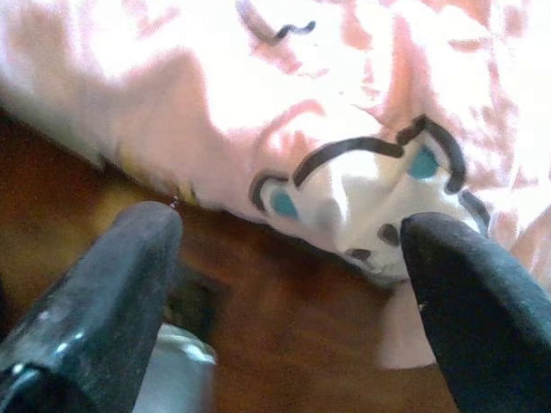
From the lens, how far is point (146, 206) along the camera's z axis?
0.094 meters

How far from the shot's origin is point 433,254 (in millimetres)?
84

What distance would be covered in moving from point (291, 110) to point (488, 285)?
17.4cm

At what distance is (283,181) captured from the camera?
229mm

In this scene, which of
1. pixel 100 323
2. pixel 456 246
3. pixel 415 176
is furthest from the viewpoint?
pixel 415 176

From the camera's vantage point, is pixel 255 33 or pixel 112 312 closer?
pixel 112 312

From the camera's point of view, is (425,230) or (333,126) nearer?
(425,230)

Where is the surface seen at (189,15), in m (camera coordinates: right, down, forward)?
(-0.053, -0.117, 0.220)

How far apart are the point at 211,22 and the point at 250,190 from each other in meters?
0.110

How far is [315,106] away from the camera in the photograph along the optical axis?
21.9cm

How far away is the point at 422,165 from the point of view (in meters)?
0.206

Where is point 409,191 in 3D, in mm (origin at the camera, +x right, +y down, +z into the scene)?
(77, -9, 212)

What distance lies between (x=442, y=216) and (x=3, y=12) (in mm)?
290

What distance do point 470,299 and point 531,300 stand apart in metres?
0.011

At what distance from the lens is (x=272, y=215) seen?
0.264m

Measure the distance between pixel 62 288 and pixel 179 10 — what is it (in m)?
0.208

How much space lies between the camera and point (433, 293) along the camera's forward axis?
8.5cm

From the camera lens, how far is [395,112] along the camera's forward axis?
20.9 centimetres

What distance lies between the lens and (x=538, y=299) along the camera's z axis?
0.062 metres

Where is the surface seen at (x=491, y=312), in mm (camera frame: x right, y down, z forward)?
(39, 19, 66)

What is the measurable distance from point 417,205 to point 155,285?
17.5cm

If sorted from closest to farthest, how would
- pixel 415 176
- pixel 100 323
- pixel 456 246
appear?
pixel 100 323
pixel 456 246
pixel 415 176
